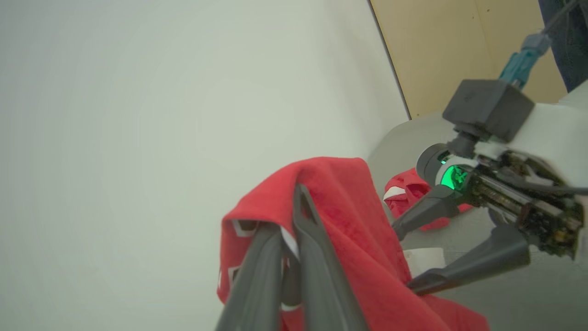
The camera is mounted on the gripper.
- depth from camera for pixel (53, 81)
- 12.0 inches
- How much is the distance from pixel (221, 48) to pixel (223, 103)?
- 5.2 inches
- i need the depth for pixel (235, 191)
- 20.6 inches
- am i right that pixel (64, 110) is further from camera than pixel (221, 48)
- no
